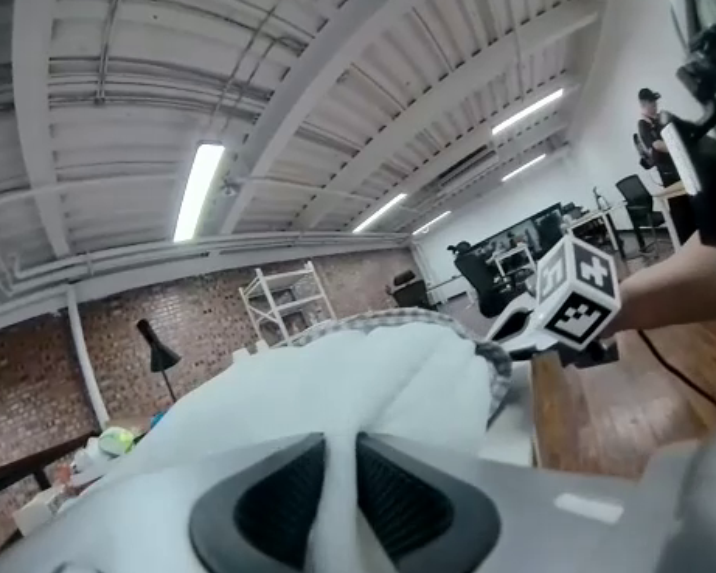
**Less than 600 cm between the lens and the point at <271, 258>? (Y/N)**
Y

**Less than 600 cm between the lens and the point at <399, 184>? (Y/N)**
Y

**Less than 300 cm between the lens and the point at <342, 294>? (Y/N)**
N

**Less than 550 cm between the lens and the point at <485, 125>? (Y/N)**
Y

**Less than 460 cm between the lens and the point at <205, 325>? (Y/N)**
Y

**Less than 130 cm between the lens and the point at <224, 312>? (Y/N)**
N

